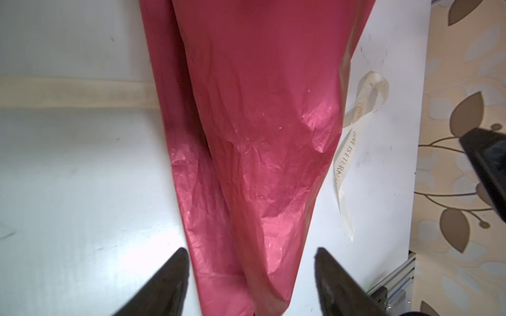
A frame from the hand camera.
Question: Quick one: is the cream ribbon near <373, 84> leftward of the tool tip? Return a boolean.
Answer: false

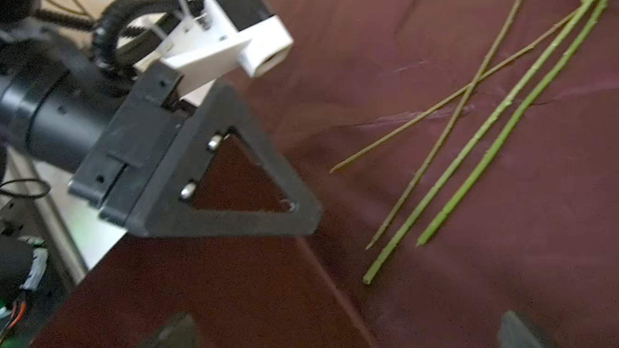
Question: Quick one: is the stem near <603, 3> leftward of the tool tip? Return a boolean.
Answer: false

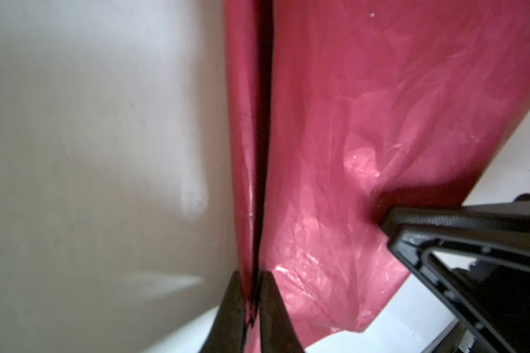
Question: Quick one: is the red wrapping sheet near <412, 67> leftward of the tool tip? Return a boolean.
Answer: false

